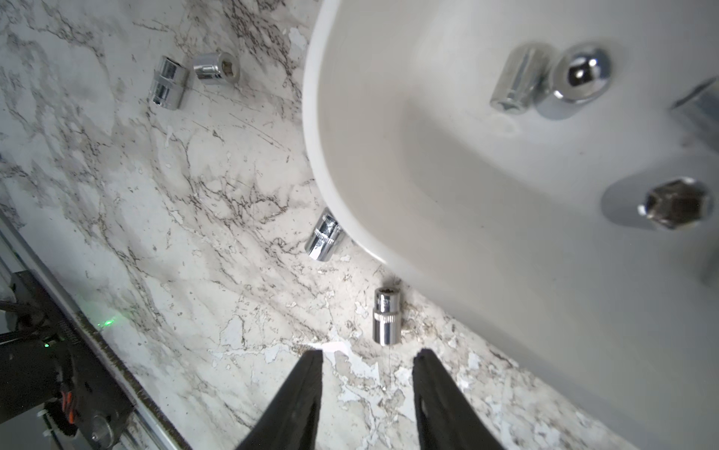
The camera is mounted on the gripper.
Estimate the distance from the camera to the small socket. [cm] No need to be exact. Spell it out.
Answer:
thirteen centimetres
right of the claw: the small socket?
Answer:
yes
